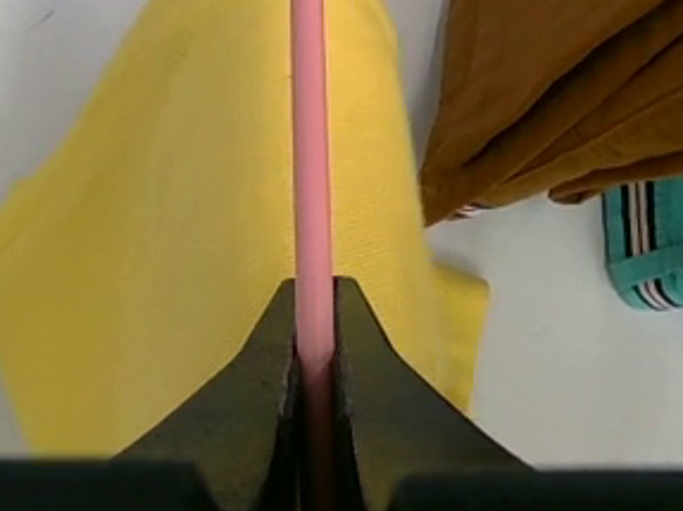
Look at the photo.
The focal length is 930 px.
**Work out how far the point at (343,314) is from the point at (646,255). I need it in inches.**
13.9in.

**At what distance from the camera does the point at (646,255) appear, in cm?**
44.8cm.

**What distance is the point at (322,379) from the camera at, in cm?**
10.6cm.

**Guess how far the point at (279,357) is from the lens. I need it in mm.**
109mm.

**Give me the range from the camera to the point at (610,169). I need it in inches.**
14.3in.

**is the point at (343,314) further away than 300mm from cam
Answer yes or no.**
No.

